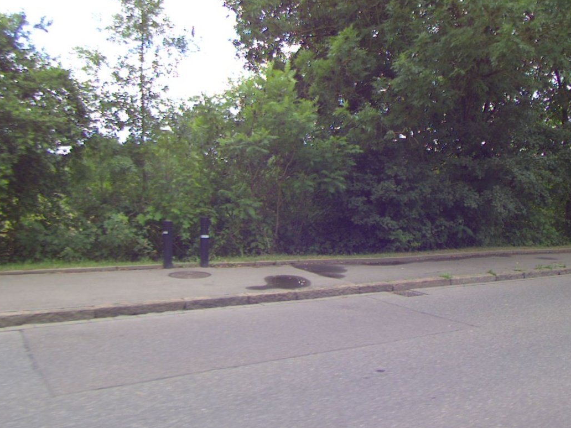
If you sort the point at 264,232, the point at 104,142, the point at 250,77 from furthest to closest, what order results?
the point at 264,232
the point at 250,77
the point at 104,142

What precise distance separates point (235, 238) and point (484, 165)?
7.62 m

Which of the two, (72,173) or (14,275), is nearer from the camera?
(14,275)

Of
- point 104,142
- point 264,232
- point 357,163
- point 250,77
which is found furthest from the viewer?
point 357,163

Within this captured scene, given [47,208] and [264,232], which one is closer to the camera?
[47,208]

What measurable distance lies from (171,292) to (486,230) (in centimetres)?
1130

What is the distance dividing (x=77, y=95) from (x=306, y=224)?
23.0 feet

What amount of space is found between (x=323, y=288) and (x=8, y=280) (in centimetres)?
459

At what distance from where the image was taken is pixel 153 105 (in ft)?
39.8

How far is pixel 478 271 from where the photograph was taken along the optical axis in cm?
1054

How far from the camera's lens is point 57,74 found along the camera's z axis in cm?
999

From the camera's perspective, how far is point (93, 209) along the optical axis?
1156 centimetres

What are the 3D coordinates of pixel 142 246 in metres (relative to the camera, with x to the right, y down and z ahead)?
(-3.15, 0.70, 11.96)

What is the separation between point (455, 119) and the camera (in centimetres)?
1739

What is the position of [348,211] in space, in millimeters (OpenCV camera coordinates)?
(1596, -63, 13880)

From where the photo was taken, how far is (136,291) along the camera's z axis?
7417mm

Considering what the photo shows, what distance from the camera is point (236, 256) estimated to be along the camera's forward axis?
10.5m

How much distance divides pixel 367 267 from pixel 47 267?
559cm

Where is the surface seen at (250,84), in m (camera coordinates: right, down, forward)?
(-0.75, -2.69, 11.68)

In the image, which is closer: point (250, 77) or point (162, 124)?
point (250, 77)

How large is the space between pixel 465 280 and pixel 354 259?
2.42 m

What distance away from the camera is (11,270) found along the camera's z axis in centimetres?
838

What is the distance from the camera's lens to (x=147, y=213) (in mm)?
10804
